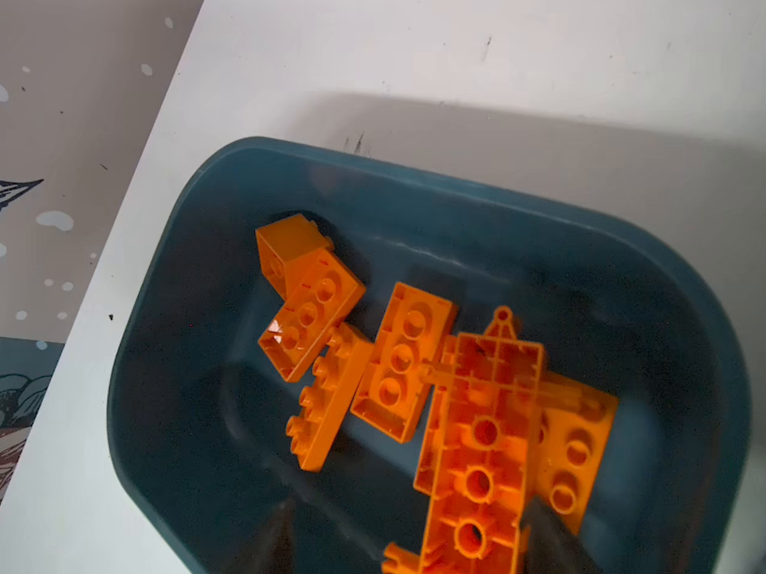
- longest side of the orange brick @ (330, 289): 6.5 centimeters.
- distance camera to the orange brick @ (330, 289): 22.1 centimeters.
